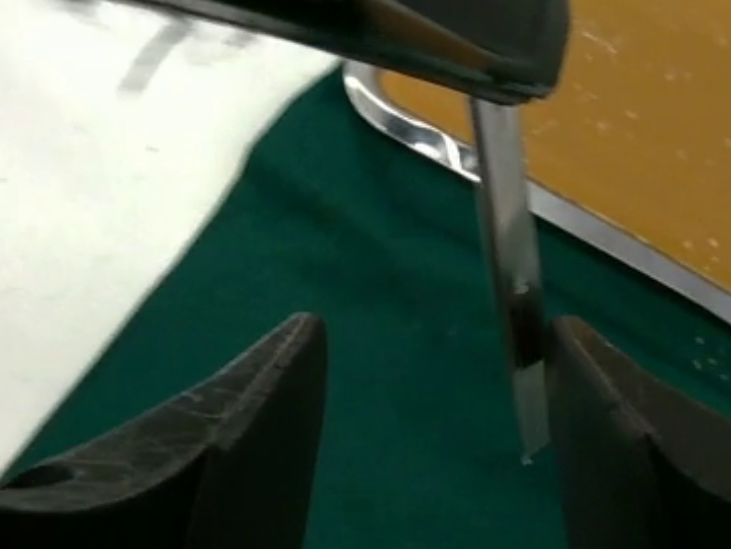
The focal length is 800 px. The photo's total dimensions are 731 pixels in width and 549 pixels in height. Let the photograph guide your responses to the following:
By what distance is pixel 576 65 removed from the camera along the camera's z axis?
14.56 inches

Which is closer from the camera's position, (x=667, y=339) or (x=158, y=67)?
(x=667, y=339)

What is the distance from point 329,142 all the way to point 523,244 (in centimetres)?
23.9

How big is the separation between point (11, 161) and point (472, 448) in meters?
0.258

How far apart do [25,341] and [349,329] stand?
0.146m

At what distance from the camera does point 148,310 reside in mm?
365

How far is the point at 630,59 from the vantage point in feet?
1.205

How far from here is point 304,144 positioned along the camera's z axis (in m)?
0.365

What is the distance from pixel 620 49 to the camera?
369mm

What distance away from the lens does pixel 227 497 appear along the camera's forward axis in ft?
0.295

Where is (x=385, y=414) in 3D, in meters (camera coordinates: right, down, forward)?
(0.009, 0.058, 0.338)

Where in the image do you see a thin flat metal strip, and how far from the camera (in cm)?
(509, 284), 14.0 cm

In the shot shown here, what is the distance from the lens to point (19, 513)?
0.155 ft

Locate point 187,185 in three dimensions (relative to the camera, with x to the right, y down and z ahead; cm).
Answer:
(-8.3, -4.2, 38.1)

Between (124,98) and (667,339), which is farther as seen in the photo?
(124,98)

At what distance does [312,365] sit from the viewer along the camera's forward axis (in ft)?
0.479

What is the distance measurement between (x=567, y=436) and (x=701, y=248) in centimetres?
24.8

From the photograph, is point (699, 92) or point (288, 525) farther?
point (699, 92)
